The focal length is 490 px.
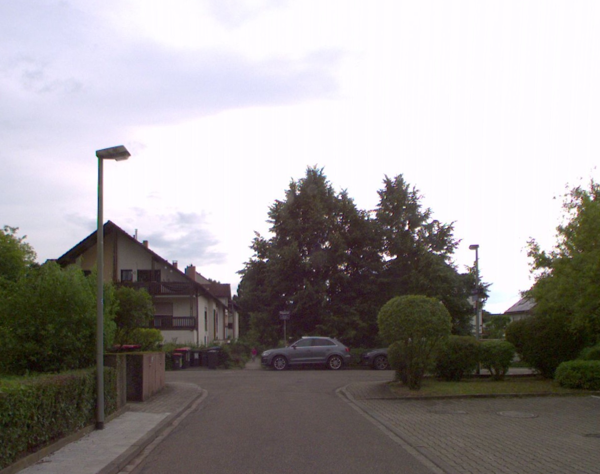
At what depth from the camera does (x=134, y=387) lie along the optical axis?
1053 centimetres

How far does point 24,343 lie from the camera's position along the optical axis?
7.54 m

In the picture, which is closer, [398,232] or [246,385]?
[246,385]

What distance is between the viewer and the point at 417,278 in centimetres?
2558

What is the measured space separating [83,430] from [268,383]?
9617mm

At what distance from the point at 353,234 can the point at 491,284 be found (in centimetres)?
796

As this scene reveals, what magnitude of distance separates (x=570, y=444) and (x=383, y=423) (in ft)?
9.28

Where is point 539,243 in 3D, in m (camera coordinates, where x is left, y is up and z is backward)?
(-8.21, -0.31, -17.81)

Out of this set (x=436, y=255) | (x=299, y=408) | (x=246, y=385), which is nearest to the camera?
(x=299, y=408)

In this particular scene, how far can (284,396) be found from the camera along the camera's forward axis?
1189 cm

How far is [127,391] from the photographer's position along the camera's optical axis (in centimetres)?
1039

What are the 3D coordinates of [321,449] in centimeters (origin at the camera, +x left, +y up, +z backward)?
(-30, -282, -625)

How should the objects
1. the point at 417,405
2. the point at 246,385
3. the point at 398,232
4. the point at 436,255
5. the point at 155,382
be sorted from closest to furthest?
the point at 417,405 < the point at 155,382 < the point at 246,385 < the point at 436,255 < the point at 398,232

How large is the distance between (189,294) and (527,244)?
26999 millimetres

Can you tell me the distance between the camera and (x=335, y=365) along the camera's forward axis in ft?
73.3

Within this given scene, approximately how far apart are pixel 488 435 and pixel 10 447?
678 centimetres

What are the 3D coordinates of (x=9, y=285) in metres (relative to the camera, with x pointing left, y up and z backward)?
(4.84, -0.77, -7.78)

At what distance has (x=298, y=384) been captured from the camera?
1544cm

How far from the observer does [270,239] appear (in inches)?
1151

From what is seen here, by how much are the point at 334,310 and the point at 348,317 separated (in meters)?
1.16

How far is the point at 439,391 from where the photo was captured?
1259 cm

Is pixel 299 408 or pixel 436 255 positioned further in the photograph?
pixel 436 255
